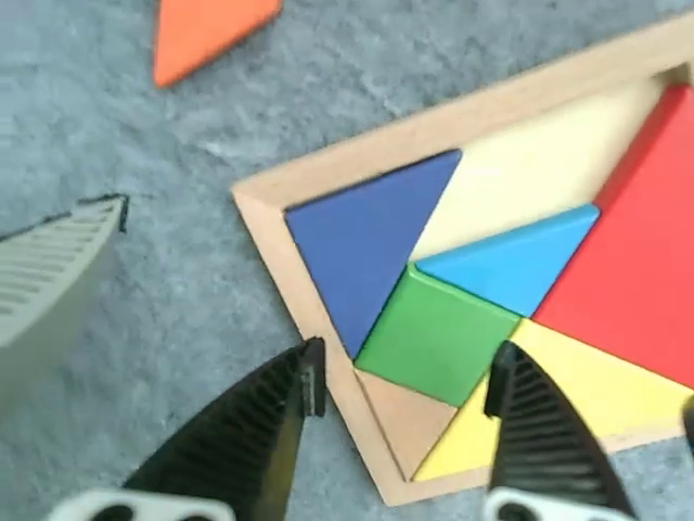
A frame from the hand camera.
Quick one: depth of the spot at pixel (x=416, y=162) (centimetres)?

about 12.2 cm

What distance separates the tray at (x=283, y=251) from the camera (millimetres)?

about 130 mm

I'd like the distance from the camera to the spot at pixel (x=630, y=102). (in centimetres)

about 12.0 cm

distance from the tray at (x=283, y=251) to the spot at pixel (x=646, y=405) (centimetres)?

about 11.6 cm

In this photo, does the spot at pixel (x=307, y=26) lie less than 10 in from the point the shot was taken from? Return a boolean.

true

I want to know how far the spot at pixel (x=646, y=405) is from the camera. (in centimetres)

about 14.6 cm

